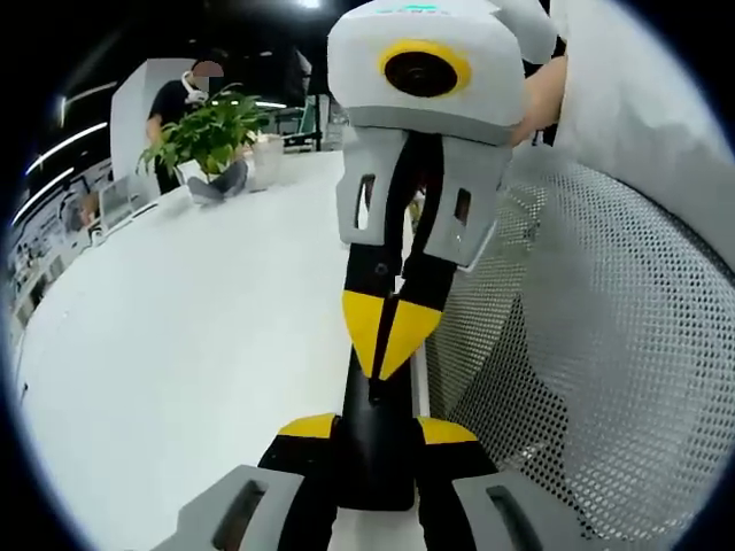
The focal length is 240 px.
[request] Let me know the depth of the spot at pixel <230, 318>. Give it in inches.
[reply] The camera sees the spot at pixel <230, 318> at a depth of 7.2 inches.
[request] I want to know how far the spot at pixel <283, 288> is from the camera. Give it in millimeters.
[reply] The range from the camera to the spot at pixel <283, 288> is 218 millimeters.
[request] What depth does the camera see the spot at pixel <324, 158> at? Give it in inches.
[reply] The range from the camera to the spot at pixel <324, 158> is 38.5 inches.
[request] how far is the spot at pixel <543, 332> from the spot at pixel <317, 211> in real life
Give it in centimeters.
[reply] The straight-line distance between the spot at pixel <317, 211> and the spot at pixel <543, 332> is 36.9 centimeters.
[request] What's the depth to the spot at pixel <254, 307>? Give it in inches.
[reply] The spot at pixel <254, 307> is at a depth of 7.7 inches.
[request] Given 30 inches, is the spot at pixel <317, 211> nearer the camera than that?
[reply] yep
